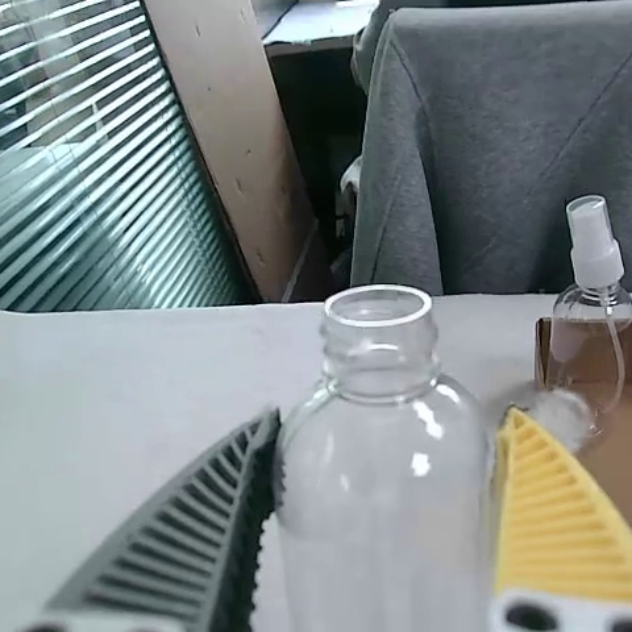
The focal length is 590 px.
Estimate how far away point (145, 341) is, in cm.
52.3
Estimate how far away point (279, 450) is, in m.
0.120
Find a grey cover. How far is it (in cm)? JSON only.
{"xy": [514, 111], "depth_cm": 47.1}
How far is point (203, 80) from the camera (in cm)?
116.9
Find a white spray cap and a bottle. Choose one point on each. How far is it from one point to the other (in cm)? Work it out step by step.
White spray cap: pixel (595, 253), depth ≈ 29.4 cm
Bottle: pixel (593, 310), depth ≈ 30.6 cm
Offset across the image ≈ 2.8 cm
Depth offset = 30.6 − 29.4 = 1.2 cm
Straight-line distance = √(offset across the image² + depth offset²) = √(2.8² + 1.2²) = 3.0 cm
